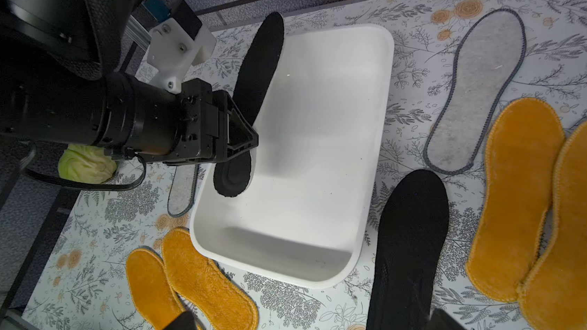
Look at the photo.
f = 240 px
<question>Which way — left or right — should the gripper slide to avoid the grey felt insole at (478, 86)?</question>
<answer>Left</answer>
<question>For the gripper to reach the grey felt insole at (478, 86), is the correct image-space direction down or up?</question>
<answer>Up</answer>
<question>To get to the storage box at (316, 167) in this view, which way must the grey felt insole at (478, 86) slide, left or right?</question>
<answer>Left</answer>
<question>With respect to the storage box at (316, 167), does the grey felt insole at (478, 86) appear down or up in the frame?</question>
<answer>Up</answer>
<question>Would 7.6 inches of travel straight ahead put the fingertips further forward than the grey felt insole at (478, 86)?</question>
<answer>Nope</answer>
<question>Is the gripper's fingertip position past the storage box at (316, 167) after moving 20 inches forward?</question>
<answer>Yep</answer>
